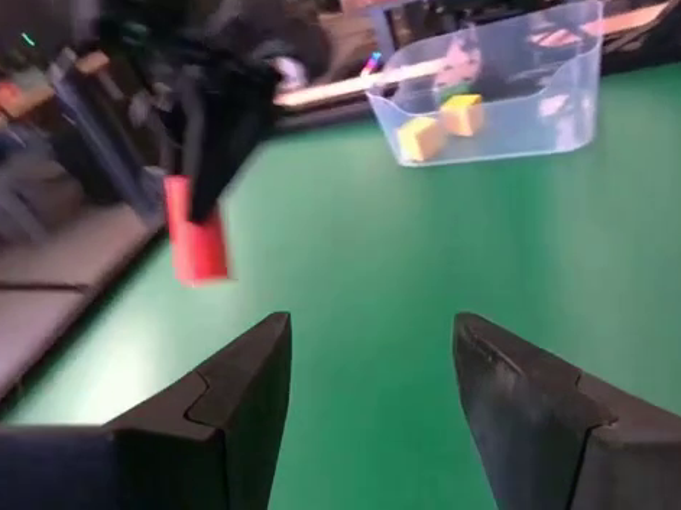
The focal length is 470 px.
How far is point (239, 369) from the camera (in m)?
0.075
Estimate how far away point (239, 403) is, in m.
0.064
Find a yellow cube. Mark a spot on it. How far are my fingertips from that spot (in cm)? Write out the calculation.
Where the fingertips would meet: pixel (377, 335), depth: about 11.0 cm
Yellow cube: pixel (461, 110), depth: about 40.1 cm
Ahead = object depth - fingertip depth = 40.1 - 11.0 = 29.1 cm
Right of the fingertips: about 9.9 cm
Down from the fingertips: about -14.2 cm
Straight-line distance = sqrt(ahead^2 + right^2 + down^2) = sqrt(29.1^2 + 9.9^2 + (-14.2)^2) = 33.9 cm
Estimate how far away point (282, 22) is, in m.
0.224
